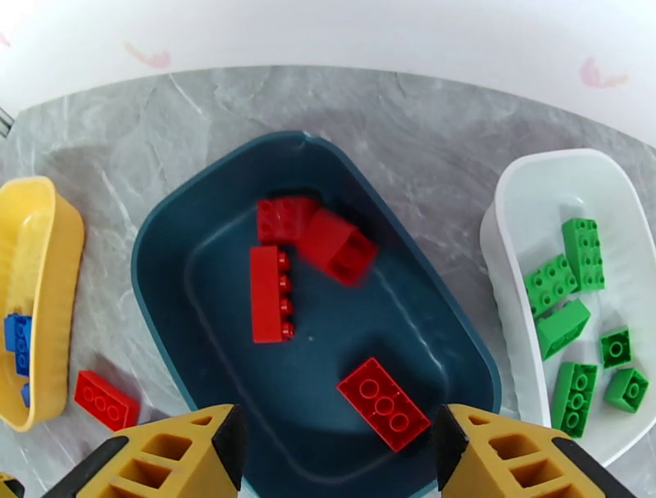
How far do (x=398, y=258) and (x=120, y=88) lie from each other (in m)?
0.389

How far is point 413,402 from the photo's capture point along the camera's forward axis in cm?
20.9

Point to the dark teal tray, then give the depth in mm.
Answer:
(156, 246), 218 mm

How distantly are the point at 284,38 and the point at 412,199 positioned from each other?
7.76 inches

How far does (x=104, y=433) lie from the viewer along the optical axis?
226 millimetres

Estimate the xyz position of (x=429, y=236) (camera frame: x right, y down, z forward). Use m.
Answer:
(0.072, -0.012, 0.267)

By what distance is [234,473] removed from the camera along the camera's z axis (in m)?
0.075

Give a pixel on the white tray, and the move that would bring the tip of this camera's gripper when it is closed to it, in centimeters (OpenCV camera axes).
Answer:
(526, 205), offset (16.1, -8.9, 17.5)

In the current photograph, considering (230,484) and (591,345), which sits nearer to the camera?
(230,484)

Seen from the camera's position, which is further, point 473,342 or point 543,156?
point 543,156

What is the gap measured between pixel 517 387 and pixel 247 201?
0.829ft

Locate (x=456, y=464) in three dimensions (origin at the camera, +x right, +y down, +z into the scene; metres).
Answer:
(0.031, 0.056, 0.073)

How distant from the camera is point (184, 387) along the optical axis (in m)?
0.177

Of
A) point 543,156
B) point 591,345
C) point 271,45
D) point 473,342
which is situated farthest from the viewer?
point 271,45

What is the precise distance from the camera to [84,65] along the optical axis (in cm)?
28.8

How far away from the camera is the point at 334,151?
212mm

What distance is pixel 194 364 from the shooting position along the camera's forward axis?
0.204m

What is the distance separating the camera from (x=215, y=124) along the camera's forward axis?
0.301m

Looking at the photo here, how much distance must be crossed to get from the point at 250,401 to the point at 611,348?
0.993 feet
